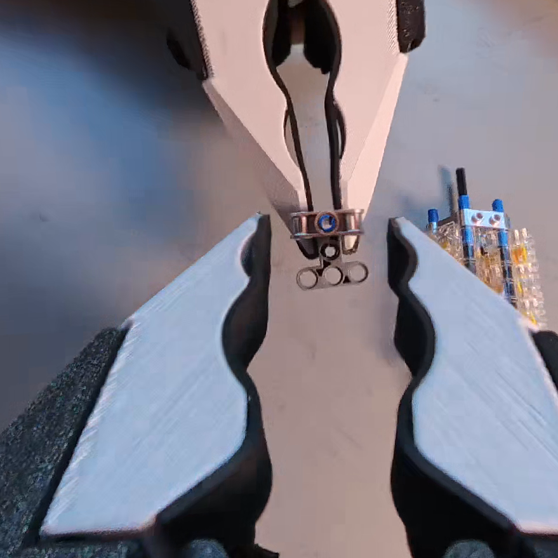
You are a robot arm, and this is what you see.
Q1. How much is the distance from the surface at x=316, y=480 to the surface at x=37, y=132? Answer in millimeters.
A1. 195 millimeters

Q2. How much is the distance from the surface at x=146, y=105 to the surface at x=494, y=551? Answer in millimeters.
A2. 244 millimeters

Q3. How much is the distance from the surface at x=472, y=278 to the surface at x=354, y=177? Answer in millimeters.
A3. 66 millimeters

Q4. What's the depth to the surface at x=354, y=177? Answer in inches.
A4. 6.3 inches

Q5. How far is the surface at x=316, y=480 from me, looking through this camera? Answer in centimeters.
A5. 19.1 centimeters

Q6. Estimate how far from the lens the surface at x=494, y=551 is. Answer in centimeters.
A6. 6.1 centimeters

